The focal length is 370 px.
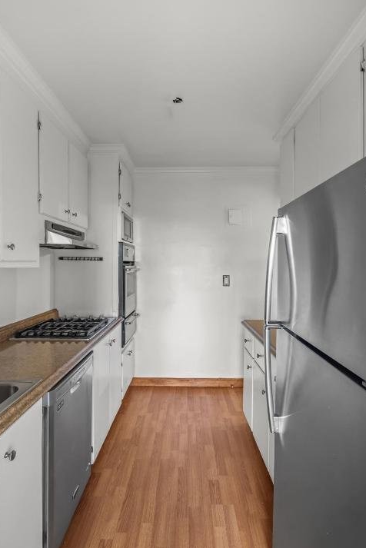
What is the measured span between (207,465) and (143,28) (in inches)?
103

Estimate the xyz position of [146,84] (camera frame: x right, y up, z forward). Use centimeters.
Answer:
(-22, 113, 217)

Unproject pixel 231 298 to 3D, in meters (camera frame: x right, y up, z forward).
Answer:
(0.54, -0.28, 4.14)

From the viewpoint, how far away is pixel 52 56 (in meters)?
1.88

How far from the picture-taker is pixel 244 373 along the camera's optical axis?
2999mm

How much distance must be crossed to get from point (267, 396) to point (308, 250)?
0.55 meters

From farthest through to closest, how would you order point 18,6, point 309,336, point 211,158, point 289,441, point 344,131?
point 211,158 > point 344,131 > point 18,6 > point 289,441 > point 309,336

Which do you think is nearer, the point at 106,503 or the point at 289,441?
the point at 289,441

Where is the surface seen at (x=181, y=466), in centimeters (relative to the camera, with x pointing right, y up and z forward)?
(-1, -132, 253)

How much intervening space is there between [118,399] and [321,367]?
8.22ft

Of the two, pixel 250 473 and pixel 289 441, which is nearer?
pixel 289 441

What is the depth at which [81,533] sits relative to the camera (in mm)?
1896

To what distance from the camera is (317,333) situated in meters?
0.98

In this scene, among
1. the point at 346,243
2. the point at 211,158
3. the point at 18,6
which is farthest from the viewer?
the point at 211,158

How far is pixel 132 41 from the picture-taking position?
176cm

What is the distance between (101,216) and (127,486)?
210 centimetres

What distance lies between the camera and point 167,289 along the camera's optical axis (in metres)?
4.15

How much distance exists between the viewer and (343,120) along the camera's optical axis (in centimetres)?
181

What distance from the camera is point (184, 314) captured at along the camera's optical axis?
4.16 meters

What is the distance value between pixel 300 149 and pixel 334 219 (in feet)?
5.70

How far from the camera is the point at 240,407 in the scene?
357 centimetres

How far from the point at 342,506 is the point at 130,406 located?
2938mm

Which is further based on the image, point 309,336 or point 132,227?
point 132,227
